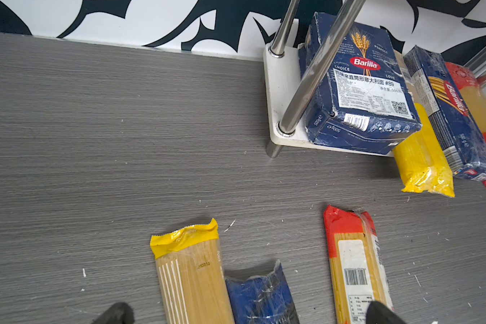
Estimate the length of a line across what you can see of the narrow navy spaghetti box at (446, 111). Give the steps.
Real size ≈ 27.3 cm
Endpoints: (414, 47), (481, 180)
Size in pixels = √((481 - 414)² + (180 - 47)²) = 149 px
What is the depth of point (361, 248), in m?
0.35
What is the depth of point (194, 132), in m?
0.41
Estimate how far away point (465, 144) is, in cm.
38.8
